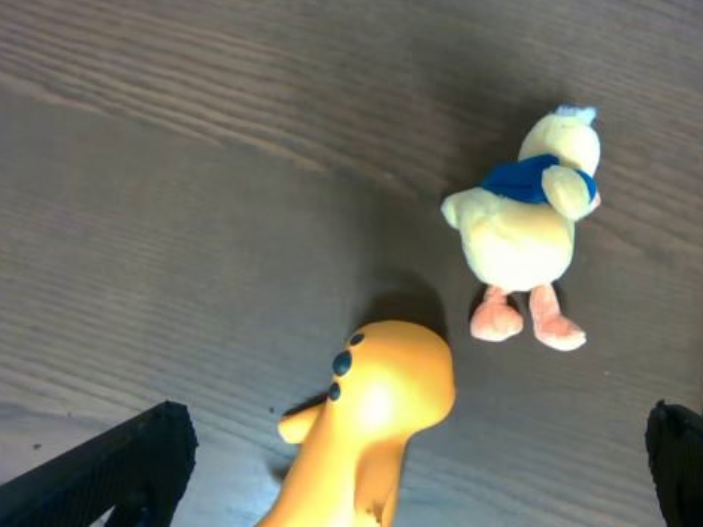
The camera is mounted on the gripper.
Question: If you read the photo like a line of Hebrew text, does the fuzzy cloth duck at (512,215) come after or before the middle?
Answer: Before.

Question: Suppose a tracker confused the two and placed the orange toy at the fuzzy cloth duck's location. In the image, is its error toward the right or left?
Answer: Right.

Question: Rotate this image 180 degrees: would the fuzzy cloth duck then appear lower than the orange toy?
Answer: Yes.

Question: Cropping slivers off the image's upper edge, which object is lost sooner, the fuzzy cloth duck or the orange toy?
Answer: The fuzzy cloth duck.

